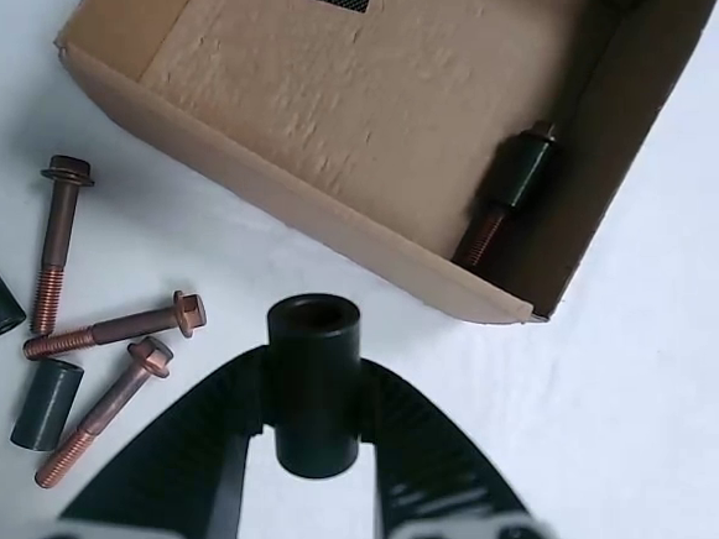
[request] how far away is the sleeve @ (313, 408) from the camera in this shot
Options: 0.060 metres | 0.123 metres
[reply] 0.123 metres
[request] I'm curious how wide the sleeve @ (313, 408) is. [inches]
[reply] 0.7 inches.
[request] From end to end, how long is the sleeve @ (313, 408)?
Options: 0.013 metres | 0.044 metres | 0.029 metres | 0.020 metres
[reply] 0.044 metres
